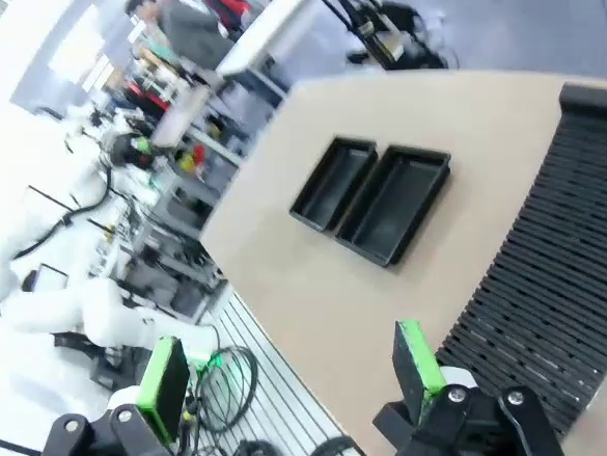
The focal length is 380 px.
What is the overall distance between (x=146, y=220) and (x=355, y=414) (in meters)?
2.29

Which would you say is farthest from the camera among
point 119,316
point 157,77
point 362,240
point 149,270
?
point 157,77

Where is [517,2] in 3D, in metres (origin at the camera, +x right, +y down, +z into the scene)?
(1.343, -1.439, 1.806)

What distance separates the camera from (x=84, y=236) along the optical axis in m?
2.48

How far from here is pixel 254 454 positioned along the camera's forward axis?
723 mm

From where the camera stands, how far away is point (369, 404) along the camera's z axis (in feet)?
1.48

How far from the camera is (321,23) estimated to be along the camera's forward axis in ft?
12.60

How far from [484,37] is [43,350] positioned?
4.06 metres

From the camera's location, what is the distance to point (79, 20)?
11.285 feet

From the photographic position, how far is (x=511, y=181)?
0.45 metres

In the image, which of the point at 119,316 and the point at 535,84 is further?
the point at 119,316

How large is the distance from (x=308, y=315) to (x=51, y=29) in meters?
4.14

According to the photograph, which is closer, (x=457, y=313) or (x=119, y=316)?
(x=457, y=313)

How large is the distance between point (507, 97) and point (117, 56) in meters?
7.29

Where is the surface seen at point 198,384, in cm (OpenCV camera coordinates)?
(-29.9, 44.3, 97.7)

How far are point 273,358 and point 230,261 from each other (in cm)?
25.9

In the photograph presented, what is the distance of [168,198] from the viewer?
2.42m

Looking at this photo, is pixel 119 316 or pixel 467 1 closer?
pixel 119 316

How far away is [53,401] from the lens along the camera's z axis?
104.4 centimetres

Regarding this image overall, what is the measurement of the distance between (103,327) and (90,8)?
14.920 ft

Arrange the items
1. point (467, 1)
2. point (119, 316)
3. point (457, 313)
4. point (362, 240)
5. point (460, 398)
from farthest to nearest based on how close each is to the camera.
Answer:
1. point (467, 1)
2. point (119, 316)
3. point (362, 240)
4. point (457, 313)
5. point (460, 398)

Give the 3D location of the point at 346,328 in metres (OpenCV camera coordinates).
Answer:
(0.064, 0.150, 0.547)

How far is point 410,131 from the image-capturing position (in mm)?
645
